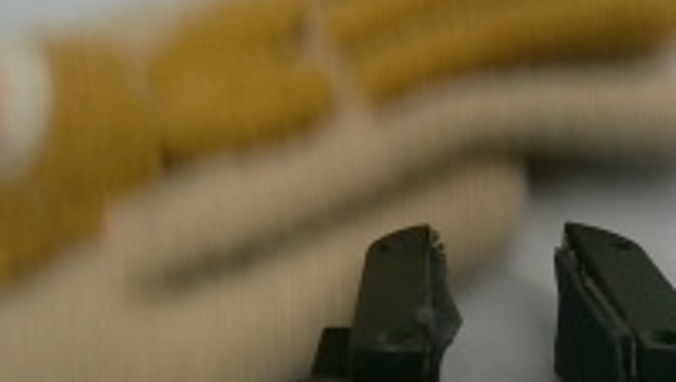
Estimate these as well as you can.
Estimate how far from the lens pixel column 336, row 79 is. Around 5.7 in
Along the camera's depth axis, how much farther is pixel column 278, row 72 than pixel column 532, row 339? Around 1.3 in
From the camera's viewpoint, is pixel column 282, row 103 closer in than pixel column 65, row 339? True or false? False
